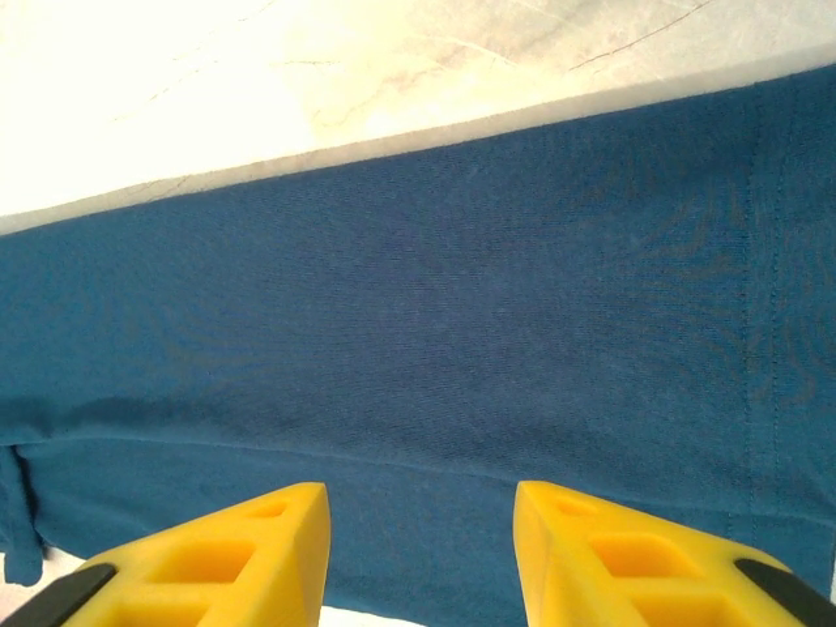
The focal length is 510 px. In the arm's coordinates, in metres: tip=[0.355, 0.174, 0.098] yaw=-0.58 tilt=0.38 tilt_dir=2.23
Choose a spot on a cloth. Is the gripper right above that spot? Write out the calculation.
Cloth: at (588, 303)
Going straight down, the gripper lands at: (512, 339)
Error right in the picture ≈ 0.023 m
Error up in the picture ≈ 0.015 m
Picture right, in the arm's axes = (cos(yaw), sin(yaw)) = (cos(-0.58), sin(-0.58)) = (0.836, -0.548)
Picture up, in the arm's axes = (-sin(yaw), cos(yaw)) = (0.548, 0.836)
Move = error right × picture right + error up × picture up = 0.023 × (0.836, -0.548) + 0.015 × (0.548, 0.836) = (0.027, 0.000) m
Goal = tip + move = (0.355, 0.174) + (0.027, 0.000) = (0.382, 0.174) m
Length of the move = √(0.027² + 0.000²) = 0.027 m
Lined up (within 0.02 m)? 0.027 ≥ 0.02, so no
